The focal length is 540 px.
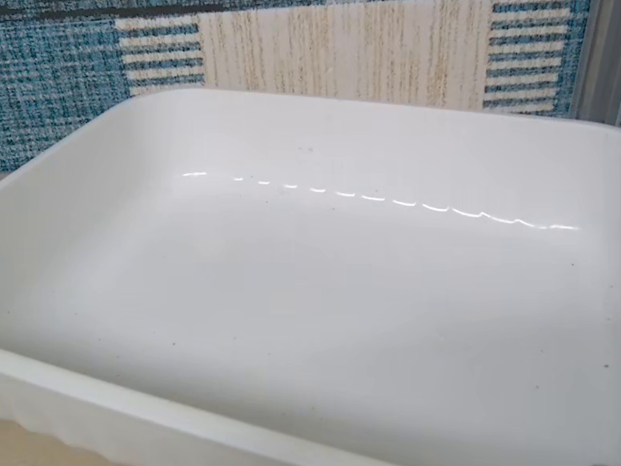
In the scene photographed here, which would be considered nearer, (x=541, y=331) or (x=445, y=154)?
(x=541, y=331)

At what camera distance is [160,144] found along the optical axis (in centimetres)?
39.8

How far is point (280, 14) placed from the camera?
0.46m

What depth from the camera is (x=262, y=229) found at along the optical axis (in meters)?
0.36

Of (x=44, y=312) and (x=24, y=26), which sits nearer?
(x=44, y=312)

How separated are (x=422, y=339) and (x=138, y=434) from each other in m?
0.15

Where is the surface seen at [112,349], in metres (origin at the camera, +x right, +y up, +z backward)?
(-0.107, -0.058, -0.297)

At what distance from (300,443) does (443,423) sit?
0.359ft

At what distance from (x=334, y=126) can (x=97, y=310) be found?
0.19m

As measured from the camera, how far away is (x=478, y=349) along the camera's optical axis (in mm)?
282

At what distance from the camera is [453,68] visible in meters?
0.49

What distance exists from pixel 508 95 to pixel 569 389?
313mm

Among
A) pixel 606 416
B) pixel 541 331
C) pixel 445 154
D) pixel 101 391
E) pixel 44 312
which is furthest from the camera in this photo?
pixel 445 154

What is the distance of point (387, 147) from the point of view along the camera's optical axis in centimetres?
36.3

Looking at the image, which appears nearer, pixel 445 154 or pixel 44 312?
pixel 44 312

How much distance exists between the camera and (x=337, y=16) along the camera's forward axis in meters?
0.46

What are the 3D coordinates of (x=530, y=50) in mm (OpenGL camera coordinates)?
(199, 155, -481)

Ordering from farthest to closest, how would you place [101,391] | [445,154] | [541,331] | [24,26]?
[24,26]
[445,154]
[541,331]
[101,391]

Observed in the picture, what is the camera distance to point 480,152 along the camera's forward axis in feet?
1.13

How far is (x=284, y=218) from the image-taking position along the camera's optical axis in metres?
0.37

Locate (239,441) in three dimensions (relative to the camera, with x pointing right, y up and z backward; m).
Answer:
(-0.022, -0.058, -0.167)

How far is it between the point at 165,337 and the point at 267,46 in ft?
0.89

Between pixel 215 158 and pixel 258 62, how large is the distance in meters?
0.12
